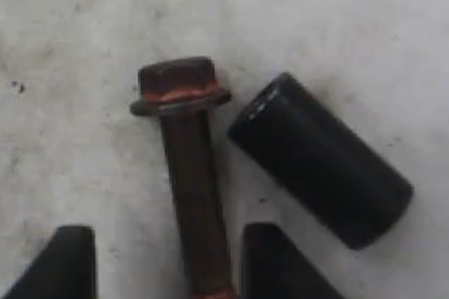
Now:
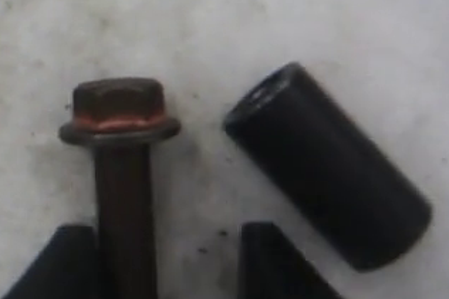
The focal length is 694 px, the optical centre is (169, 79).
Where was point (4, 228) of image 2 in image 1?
[93, 194]
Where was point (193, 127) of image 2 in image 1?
[242, 96]
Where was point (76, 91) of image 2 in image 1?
[140, 72]
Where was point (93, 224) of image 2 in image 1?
[166, 185]
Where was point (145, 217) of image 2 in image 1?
[209, 173]
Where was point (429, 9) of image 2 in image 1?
out of view
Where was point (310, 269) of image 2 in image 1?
on the gripper
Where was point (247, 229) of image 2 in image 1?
on the gripper
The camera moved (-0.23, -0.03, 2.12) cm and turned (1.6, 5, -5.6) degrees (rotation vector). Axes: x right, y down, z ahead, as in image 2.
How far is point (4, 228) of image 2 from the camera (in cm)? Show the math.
Match in image 1: (93, 194)
Lens distortion: small
Without the rotation = (93, 194) rotated by (-1.6, -5, 5.6) degrees = (18, 205)
Disparity in y = 205 − 228 = -23 px
Pixels from centre = 205 − 79 = 126 px
Depth = (focal length × move down − pixels from centre × move ahead) ÷ disparity = (694 × (-0.03) − 126 × 2.12) ÷ (-23) = (-20.82 − 267.12) ÷ (-23) = -287.94 ÷ (-23) = 12.5 cm
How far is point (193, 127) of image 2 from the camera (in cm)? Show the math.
Match in image 1: (242, 96)
Lens distortion: small
Without the rotation = (242, 96) rotated by (-1.6, -5, 5.6) degrees = (178, 119)
Disparity in x = 178 − 193 = -15 px
Pixels from centre = 178 − 169 = 9 px
Depth = (focal length × move right − pixels from centre × move ahead) ÷ disparity = (694 × (-0.23) − 9 × 2.12) ÷ (-15) = (-159.62 − 19.08) ÷ (-15) = -178.7 ÷ (-15) = 11.9 cm
